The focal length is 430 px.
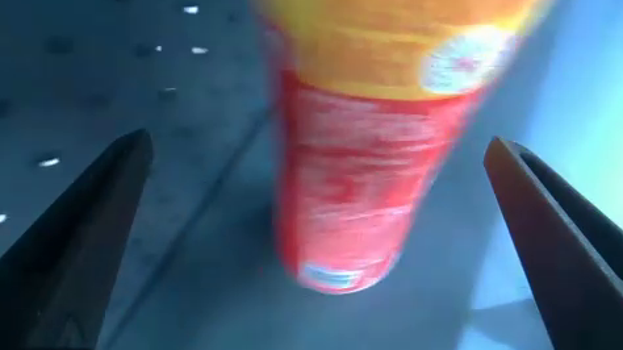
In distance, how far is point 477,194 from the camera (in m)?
0.264

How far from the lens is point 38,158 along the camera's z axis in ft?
0.413

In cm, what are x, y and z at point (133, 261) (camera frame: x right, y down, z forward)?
(-8.3, 4.1, 19.7)

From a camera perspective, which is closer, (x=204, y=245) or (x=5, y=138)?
(x=5, y=138)

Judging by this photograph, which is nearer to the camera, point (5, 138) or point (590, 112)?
point (5, 138)

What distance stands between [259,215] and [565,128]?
0.212 m

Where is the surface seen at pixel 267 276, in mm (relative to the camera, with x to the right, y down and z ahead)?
(-23, 54, 227)

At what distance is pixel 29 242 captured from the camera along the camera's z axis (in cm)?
7.7

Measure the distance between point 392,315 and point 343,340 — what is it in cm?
2.8

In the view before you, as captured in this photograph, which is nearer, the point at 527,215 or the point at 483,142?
the point at 527,215

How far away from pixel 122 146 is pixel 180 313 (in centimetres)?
13.2

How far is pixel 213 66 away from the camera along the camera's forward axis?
193 millimetres

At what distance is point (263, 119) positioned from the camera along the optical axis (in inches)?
10.54

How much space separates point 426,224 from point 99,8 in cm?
19.7

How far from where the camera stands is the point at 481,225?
0.253m

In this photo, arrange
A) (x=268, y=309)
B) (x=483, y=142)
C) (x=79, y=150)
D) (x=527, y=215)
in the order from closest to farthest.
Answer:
(x=527, y=215), (x=79, y=150), (x=268, y=309), (x=483, y=142)

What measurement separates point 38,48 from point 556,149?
0.952ft

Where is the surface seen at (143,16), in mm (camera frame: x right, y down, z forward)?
(-56, -53, 142)

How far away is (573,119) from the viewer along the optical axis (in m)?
0.302

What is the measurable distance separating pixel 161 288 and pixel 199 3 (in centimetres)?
14.1

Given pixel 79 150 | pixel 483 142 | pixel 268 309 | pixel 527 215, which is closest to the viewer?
pixel 527 215

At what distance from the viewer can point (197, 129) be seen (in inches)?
7.99

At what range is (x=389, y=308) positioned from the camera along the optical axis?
0.224 metres
